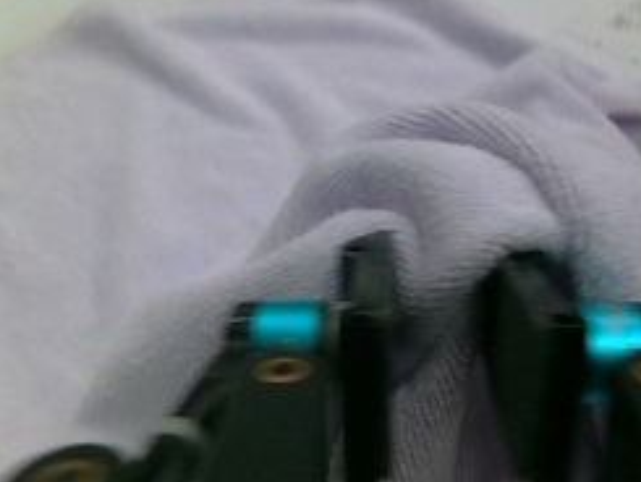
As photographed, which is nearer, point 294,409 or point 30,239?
point 294,409

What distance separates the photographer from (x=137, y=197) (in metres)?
0.241

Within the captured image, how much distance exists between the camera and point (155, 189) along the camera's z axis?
244 mm

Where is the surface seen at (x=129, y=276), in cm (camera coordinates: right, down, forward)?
(-6.9, 1.3, 21.7)

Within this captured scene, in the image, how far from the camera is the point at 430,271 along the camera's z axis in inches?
4.00

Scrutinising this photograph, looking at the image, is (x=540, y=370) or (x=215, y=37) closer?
(x=540, y=370)

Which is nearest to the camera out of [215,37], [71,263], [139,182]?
[71,263]

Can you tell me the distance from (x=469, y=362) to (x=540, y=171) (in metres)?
0.047

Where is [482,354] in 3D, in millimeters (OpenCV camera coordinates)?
(30, 21, 101)

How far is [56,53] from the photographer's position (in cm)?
30.4

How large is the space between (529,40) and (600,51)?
0.042 metres

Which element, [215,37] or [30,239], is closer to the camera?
[30,239]

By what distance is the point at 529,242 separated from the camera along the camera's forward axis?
9.9cm

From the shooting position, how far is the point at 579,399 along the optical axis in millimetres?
75

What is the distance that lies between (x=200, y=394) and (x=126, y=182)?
19.0cm

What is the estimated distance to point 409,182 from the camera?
12.0 centimetres

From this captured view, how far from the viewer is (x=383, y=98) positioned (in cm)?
28.0

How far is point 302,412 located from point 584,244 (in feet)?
0.222

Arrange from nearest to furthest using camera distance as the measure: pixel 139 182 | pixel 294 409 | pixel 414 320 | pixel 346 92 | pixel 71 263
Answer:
pixel 294 409
pixel 414 320
pixel 71 263
pixel 139 182
pixel 346 92

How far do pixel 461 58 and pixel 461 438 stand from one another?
0.245 metres

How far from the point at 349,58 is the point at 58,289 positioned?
180mm

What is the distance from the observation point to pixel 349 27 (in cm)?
32.0

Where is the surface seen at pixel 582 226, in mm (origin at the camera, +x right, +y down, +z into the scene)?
(51, -3, 106)
